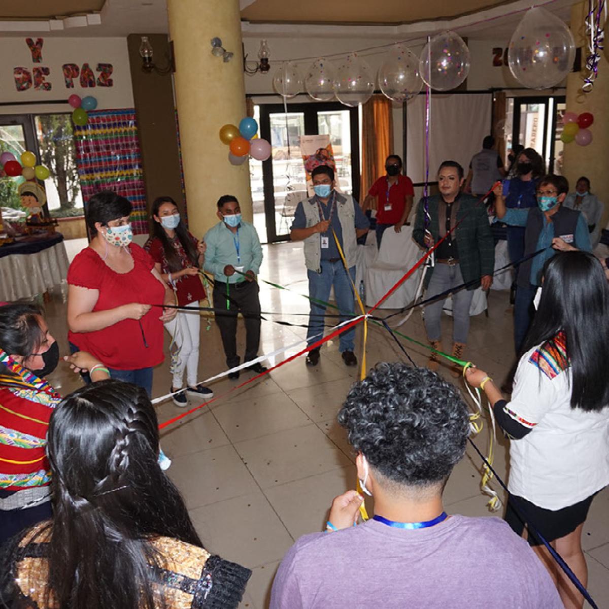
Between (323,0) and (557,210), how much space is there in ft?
21.1

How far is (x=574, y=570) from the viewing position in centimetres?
228

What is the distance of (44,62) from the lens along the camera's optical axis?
31.7 feet

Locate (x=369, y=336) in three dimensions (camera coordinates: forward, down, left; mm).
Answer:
(5855, 331, -665)

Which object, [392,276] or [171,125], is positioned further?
[171,125]

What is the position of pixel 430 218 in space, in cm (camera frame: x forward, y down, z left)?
(461, -70, -102)

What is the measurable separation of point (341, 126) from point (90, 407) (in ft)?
37.8

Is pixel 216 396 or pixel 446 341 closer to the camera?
pixel 216 396

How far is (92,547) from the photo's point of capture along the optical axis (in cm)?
117

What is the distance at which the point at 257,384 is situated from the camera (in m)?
4.86

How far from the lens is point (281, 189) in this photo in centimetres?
1180

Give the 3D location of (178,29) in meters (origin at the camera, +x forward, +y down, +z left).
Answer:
(6.09, -2.94, 1.34)

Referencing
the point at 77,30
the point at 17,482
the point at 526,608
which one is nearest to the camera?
the point at 526,608

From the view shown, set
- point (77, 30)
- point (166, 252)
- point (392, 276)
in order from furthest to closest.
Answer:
1. point (77, 30)
2. point (392, 276)
3. point (166, 252)

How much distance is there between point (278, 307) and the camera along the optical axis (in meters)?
7.07

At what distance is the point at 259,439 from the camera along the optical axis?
4008mm

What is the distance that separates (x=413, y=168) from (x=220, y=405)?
31.0ft

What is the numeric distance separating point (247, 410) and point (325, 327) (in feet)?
4.84

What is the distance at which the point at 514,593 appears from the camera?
1.08 meters

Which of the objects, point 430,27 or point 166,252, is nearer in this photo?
point 166,252

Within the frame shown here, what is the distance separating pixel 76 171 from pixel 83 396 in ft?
36.0

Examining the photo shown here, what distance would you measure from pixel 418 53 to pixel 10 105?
797 cm

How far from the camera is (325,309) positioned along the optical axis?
5.24m
